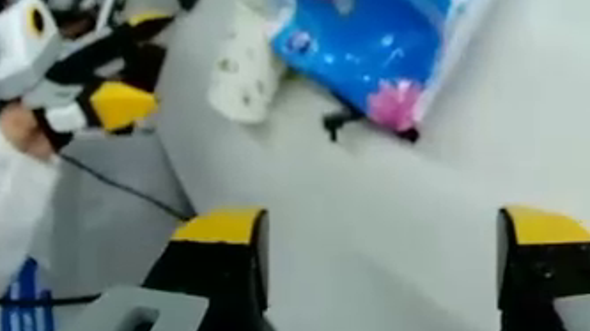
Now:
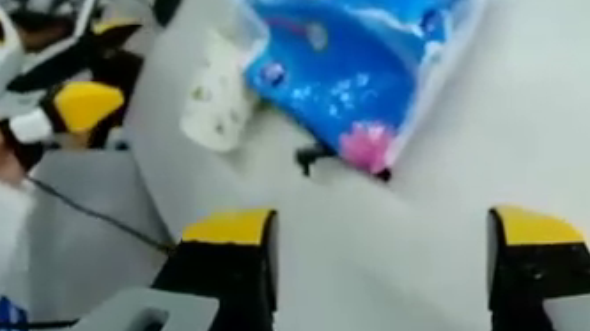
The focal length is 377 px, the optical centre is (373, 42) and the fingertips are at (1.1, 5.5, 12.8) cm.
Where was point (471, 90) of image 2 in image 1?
[495, 48]
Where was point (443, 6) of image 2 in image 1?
out of view
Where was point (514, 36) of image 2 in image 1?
out of view
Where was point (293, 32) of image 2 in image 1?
out of view
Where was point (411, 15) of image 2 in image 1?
out of view
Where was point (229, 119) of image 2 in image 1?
[256, 90]
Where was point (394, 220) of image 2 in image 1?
[419, 179]
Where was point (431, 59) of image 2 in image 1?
[457, 11]
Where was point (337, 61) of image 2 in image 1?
[363, 24]
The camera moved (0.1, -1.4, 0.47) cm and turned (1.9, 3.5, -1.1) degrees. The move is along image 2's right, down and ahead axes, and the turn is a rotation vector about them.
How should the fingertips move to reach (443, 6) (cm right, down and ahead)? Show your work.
In image 1: out of view, so can't triangulate
Estimated depth ≈ 16.6 cm
Right of the camera = (x - centre x) · depth / focal length = (443 - 373) · 16.6 / 377 = 3.1 cm
Down from the camera = (y - centre y) · depth / focal length = (6 - 42) · 16.6 / 377 = -1.6 cm
Offset = (right, down, depth) - fingertips = (3.1, -1.6, 16.6) - (1.1, 5.5, 12.8) = (2.0, -7.1, 3.8) cm
Is that point where the fingertips would close? no
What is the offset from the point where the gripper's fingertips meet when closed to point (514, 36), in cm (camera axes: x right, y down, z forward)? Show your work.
In image 1: out of view, so can't triangulate
Estimated depth ≈ 17.6 cm
Right of the camera ≈ 6.9 cm
Down from the camera ≈ -0.3 cm
Offset = (right, down, depth) - fingertips = (6.9, -0.3, 17.6) - (1.1, 5.5, 12.8) = (5.8, -5.8, 4.8) cm
Is that point where the fingertips would close? no
